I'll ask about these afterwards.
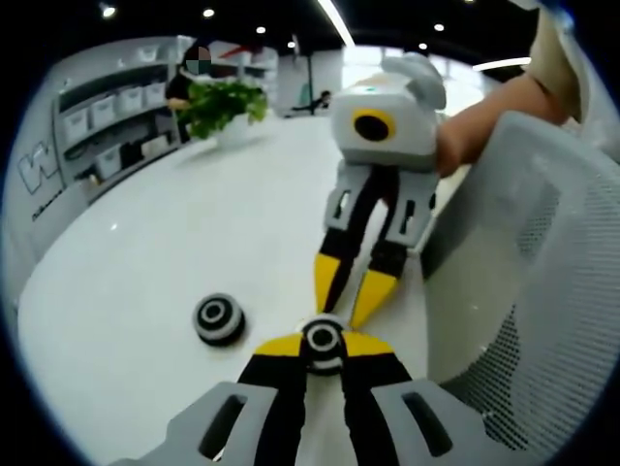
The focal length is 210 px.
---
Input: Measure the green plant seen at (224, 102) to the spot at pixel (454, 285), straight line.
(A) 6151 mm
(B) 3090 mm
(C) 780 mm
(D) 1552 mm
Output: C
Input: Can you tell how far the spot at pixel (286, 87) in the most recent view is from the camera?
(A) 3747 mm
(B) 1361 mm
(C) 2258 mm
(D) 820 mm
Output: A
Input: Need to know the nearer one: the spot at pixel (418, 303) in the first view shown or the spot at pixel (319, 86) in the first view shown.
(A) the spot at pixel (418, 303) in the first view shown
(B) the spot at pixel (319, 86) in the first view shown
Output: A
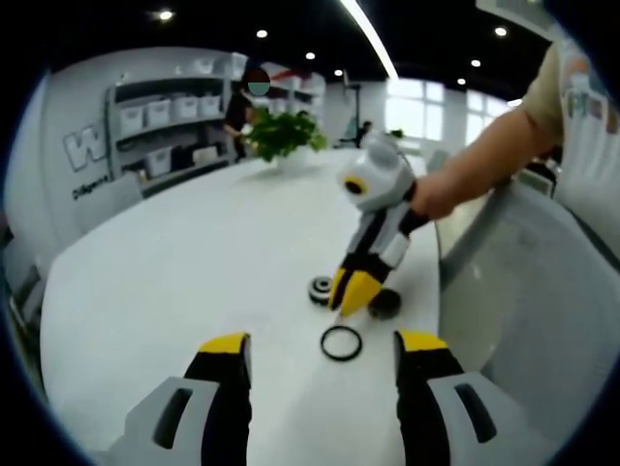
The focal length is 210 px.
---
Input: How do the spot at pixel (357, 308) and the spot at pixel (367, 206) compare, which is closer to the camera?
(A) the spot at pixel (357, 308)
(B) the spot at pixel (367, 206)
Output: A
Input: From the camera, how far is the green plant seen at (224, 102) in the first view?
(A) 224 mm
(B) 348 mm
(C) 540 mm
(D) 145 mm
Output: C
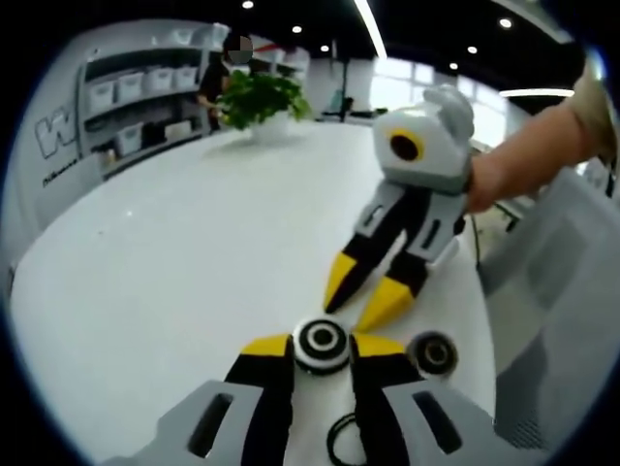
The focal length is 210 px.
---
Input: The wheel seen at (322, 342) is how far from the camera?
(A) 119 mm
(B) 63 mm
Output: A
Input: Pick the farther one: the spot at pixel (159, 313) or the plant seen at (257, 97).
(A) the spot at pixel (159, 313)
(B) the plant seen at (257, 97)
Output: B
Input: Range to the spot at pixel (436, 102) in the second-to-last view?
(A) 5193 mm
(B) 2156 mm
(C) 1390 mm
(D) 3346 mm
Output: D
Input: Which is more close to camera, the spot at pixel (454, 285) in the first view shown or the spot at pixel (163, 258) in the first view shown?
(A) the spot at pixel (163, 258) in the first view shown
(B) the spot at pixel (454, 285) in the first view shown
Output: B
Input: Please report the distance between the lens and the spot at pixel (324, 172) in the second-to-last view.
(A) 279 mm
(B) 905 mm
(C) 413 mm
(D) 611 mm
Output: B
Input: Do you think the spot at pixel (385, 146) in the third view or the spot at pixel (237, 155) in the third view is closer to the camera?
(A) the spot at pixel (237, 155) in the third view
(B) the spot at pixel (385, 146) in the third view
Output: B
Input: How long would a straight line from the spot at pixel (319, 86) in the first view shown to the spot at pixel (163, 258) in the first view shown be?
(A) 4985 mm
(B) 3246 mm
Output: A
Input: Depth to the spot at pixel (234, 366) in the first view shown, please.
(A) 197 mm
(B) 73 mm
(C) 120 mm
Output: C
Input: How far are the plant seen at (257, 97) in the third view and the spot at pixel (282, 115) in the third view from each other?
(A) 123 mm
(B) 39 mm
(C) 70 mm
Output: A
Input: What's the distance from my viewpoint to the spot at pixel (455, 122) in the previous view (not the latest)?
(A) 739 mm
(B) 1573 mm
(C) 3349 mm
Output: C
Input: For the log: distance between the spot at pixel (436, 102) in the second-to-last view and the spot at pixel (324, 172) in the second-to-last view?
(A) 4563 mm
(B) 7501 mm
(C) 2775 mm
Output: A
